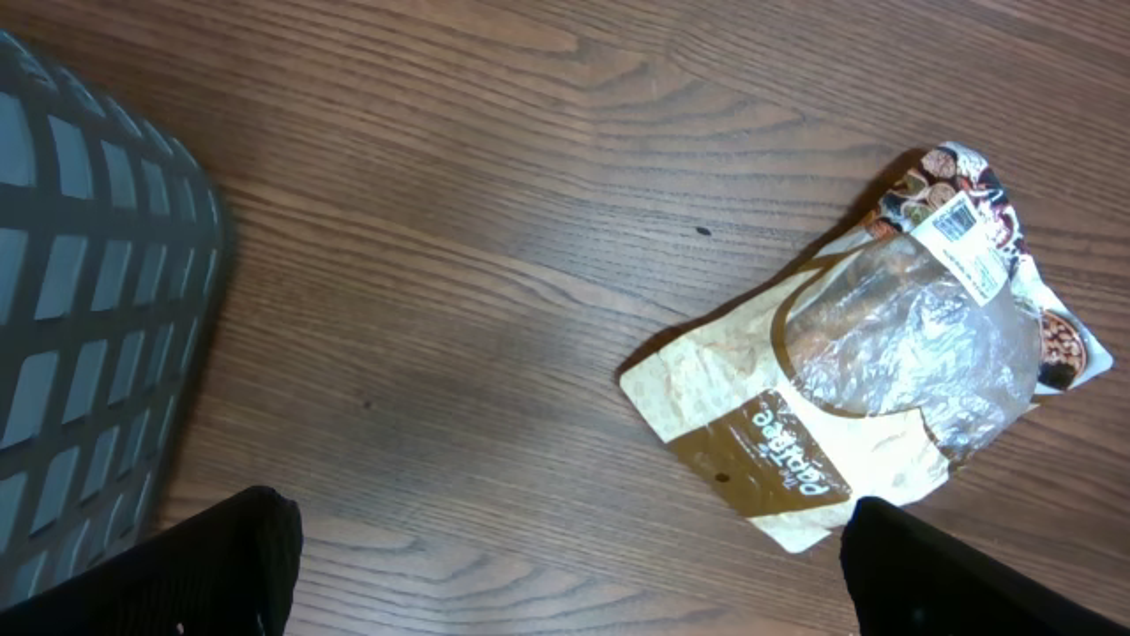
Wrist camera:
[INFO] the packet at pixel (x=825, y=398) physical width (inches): 4.9
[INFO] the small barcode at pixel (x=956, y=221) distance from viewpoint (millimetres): 288
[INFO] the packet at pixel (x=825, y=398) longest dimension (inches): 7.9
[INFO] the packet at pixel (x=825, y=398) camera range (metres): 0.279
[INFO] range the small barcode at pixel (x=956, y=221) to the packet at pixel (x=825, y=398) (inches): 4.5
